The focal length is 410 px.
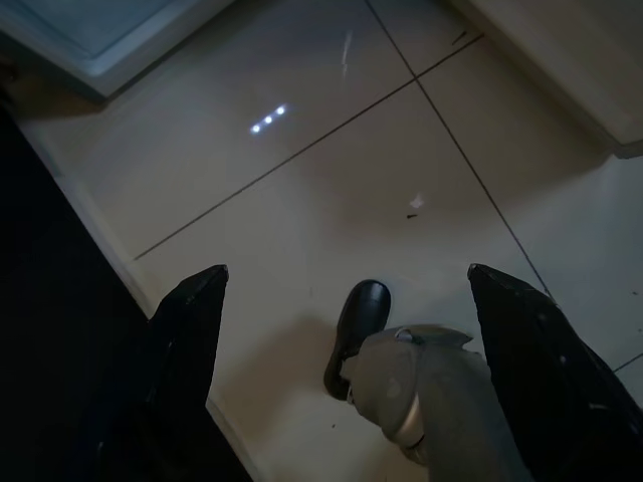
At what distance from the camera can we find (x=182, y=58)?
2.108ft

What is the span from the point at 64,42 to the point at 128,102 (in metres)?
0.14

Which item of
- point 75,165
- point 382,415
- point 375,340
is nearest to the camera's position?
point 382,415

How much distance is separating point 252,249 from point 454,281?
328 millimetres

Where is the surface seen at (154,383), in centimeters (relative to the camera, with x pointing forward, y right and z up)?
(6.8, -2.9, -2.4)

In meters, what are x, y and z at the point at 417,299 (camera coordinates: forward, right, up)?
(0.654, 0.150, -0.098)

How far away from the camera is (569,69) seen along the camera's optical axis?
0.55m

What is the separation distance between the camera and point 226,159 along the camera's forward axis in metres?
0.65

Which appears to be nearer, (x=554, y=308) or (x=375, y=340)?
(x=554, y=308)

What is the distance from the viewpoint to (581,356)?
73mm

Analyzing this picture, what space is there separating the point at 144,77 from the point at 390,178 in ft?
1.39

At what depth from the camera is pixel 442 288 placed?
0.65 meters

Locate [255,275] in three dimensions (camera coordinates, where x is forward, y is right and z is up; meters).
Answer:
(0.652, -0.109, -0.059)

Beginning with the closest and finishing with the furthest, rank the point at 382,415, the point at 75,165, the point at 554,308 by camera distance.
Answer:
the point at 554,308
the point at 382,415
the point at 75,165

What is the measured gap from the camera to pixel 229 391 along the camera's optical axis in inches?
25.59

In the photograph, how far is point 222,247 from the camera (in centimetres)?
65.2

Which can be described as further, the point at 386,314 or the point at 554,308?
the point at 386,314

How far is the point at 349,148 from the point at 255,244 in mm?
214

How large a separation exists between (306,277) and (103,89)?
41.7 centimetres

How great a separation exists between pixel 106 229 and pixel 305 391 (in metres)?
0.41

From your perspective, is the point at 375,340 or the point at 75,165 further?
the point at 75,165

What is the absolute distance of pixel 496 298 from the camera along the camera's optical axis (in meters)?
0.10

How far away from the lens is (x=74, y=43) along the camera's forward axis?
529 mm
